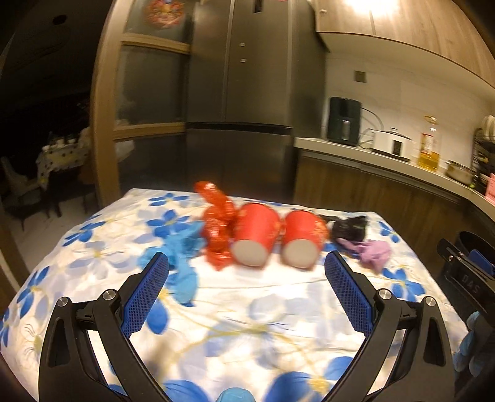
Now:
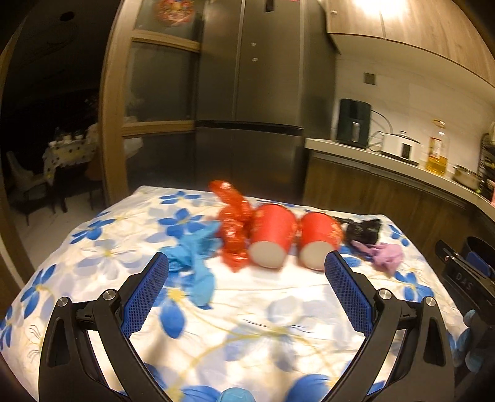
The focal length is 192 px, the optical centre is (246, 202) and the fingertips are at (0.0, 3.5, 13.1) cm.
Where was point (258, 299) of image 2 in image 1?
[240, 297]
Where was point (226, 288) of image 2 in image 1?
[209, 286]
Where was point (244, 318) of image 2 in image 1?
[226, 315]
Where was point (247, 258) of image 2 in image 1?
[230, 257]
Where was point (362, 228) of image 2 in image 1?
[348, 225]
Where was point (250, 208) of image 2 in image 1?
[234, 208]
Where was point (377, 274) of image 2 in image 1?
[364, 271]
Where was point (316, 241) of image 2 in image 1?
[299, 239]
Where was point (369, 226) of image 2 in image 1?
[354, 223]
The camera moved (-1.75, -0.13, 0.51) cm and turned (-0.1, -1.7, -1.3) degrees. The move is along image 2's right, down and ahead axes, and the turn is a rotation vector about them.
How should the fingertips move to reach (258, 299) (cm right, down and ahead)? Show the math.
Same point in image 1: (240, 297)
Lens distortion: too large to triangulate
Estimated depth ~ 20.4 cm
Right of the camera ~ 1.4 cm
Down from the camera ~ 11.4 cm
Offset = (right, down, depth) - fingertips = (1.4, 11.4, 20.4) - (0.0, 3.5, 13.1) = (1.4, 7.9, 7.3) cm
Between the fingers? no
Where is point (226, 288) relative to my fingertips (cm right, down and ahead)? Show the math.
Same point in image 1: (209, 286)
Lens distortion: too large to triangulate
Estimated depth ~ 21.5 cm
Right of the camera ~ -2.4 cm
Down from the camera ~ 10.5 cm
Offset = (right, down, depth) - fingertips = (-2.4, 10.5, 21.5) - (0.0, 3.5, 13.1) = (-2.4, 7.0, 8.4) cm
Between the fingers? no
